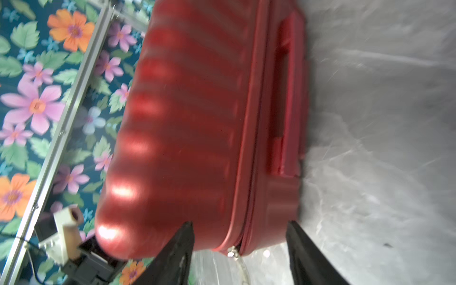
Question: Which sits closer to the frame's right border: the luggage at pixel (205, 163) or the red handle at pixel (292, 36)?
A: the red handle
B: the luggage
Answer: A

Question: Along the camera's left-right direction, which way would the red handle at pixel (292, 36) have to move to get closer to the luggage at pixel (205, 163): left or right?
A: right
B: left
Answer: B

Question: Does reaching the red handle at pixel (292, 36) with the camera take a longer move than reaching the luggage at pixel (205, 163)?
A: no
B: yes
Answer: B

